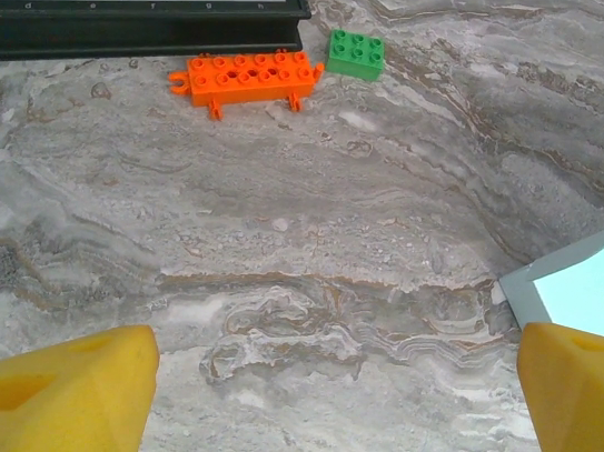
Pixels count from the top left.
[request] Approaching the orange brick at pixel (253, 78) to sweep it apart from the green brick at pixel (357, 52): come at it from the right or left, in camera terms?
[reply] right
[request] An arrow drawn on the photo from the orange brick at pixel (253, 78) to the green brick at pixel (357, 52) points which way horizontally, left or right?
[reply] right
